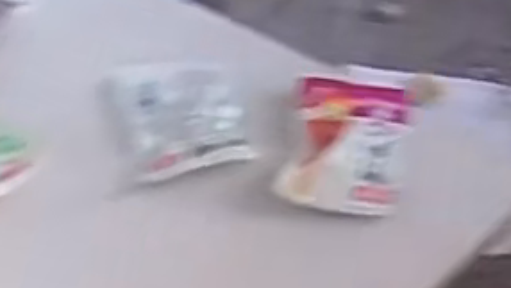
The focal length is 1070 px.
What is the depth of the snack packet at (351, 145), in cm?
72.2
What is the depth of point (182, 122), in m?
0.739
